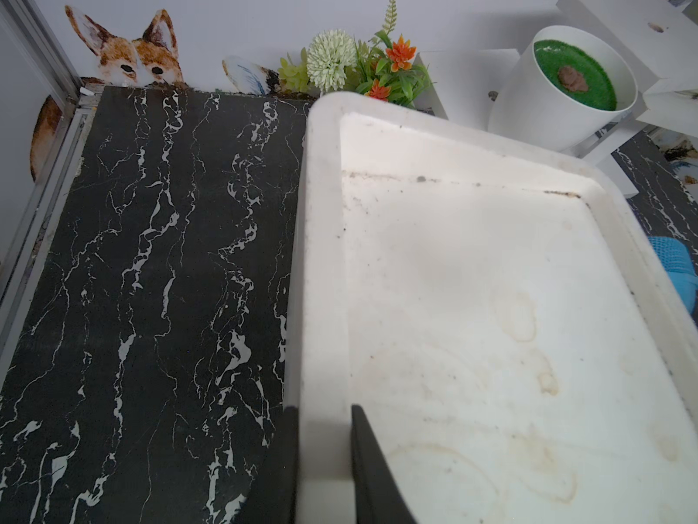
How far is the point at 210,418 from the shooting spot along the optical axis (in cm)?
30.3

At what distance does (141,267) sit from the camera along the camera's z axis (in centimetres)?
34.5

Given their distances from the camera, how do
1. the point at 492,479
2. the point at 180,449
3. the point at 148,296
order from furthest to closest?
1. the point at 148,296
2. the point at 180,449
3. the point at 492,479

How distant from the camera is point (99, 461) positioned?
10.54 inches

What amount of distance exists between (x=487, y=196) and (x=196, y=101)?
1.626 feet

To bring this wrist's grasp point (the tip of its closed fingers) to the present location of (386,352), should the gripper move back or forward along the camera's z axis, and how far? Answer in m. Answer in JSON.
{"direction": "forward", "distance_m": 0.019}

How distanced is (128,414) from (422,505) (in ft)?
1.053

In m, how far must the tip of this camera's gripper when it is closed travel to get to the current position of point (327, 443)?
0.021

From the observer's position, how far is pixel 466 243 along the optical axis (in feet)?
0.479

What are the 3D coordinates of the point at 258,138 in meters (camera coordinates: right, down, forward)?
(-0.149, -0.189, 0.464)

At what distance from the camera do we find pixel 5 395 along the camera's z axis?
26.8 centimetres

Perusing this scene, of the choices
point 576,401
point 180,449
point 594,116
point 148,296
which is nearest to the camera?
point 576,401

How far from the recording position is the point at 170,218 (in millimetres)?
378

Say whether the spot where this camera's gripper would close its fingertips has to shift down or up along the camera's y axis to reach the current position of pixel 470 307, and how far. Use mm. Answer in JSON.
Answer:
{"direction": "up", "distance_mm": 30}

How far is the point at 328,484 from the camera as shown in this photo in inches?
2.79

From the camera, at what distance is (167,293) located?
340 mm

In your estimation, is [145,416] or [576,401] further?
[145,416]

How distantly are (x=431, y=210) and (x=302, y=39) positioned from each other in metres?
0.460

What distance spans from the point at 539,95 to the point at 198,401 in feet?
1.404

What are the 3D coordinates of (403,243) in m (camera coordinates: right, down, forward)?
(0.024, -0.008, 0.136)

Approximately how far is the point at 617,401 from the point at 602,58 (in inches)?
11.73

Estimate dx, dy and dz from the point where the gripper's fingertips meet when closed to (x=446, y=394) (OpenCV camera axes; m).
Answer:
(0.045, -0.001, 0.020)

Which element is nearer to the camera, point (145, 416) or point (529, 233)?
point (529, 233)

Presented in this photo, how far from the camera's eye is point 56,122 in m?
0.422

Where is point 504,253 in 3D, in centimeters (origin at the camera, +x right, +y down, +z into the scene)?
(7.5, -0.4, 15.0)

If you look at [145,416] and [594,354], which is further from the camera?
[145,416]

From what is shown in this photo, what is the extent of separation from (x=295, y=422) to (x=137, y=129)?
518 mm
